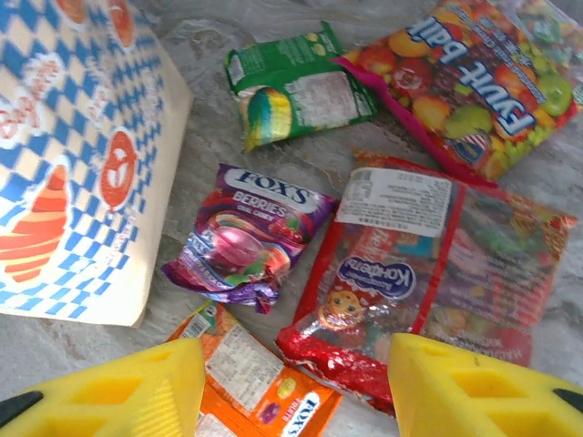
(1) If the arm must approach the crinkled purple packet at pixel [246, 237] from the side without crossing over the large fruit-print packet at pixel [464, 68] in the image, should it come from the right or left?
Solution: Left
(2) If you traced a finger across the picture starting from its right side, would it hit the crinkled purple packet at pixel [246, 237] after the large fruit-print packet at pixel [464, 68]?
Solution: Yes
